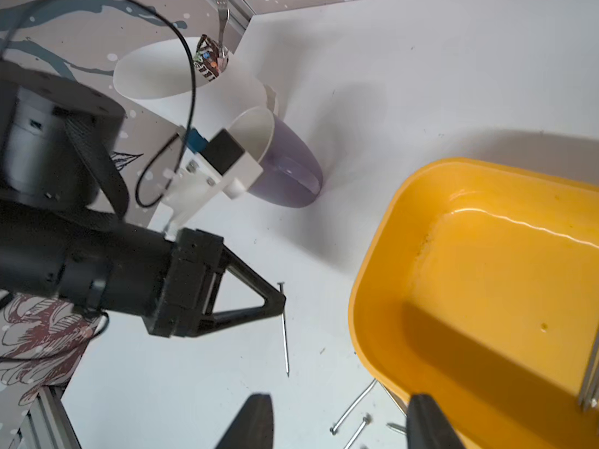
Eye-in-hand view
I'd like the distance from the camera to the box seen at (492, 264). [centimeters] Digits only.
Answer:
28.5
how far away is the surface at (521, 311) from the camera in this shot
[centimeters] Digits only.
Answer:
26.3
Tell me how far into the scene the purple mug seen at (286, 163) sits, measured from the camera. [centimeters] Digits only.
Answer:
35.1
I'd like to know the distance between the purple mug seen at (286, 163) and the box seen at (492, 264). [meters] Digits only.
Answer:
0.199
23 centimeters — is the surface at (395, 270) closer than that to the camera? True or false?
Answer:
False.
